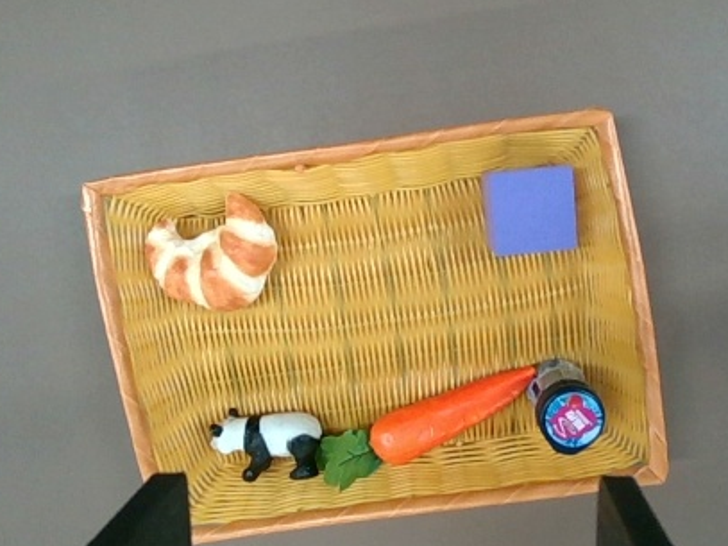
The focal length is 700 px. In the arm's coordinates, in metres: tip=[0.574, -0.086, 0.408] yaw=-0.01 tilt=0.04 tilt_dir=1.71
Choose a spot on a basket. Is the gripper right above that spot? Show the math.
Basket: at (389, 305)
Where the gripper would land: (428, 307)
Error right in the picture ~ -0.032 m
Error up in the picture ~ 0.002 m
Picture right, in the arm's axes = (cos(yaw), sin(yaw)) = (cos(-0.01), sin(-0.01)) = (1.000, -0.010)
Picture up, in the arm's axes = (-sin(yaw), cos(yaw)) = (0.010, 1.000)
Move = error right * picture right + error up * picture up = -0.032 * (1.000, -0.010) + 0.002 * (0.010, 1.000) = (-0.032, 0.002) m
New position = tip + move = (0.574, -0.086) + (-0.032, 0.002) = (0.542, -0.084) m
Distance to move = sqrt((-0.032)**2 + 0.002**2) = 0.032 m
Lined up (within 0.02 m)? 0.032 >= 0.02, so no
